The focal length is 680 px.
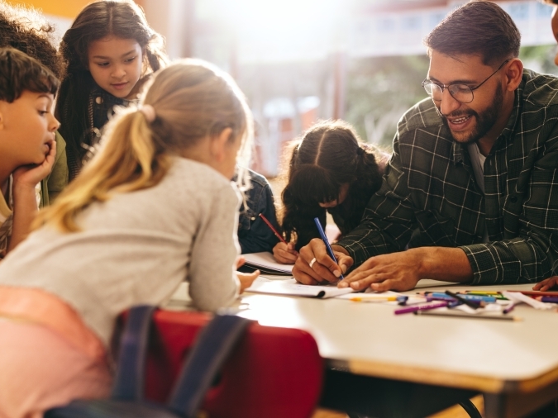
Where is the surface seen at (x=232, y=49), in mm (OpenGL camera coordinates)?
(-356, 1227, -5195)

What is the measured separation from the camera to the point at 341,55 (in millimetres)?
4856

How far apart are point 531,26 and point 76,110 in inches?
122

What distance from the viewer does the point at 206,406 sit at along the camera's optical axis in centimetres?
94

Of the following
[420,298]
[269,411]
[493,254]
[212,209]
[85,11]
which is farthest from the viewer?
[85,11]

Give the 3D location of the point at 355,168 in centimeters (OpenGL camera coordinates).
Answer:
(25, 13, -222)

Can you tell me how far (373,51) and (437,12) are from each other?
50 centimetres

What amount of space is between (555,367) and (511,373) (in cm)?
10

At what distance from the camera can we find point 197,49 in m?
5.32

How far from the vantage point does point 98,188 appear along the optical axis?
1149 mm

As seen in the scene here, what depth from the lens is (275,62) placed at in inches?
201

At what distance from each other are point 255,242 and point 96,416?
1.44 m

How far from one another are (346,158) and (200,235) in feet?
3.51

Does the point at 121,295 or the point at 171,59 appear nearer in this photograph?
the point at 121,295

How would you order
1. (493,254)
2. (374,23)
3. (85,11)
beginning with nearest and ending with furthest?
(493,254), (85,11), (374,23)

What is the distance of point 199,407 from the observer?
34.2 inches

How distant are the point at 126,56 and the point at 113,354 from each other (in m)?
1.38

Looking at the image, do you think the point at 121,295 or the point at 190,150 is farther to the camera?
the point at 190,150

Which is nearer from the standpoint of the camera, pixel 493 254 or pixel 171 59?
pixel 493 254

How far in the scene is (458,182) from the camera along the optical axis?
6.98 ft

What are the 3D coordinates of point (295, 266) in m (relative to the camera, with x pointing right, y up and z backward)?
(0.04, -0.15, -1.76)

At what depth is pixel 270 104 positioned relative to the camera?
5.17 m

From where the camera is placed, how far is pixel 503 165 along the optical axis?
1.99 m
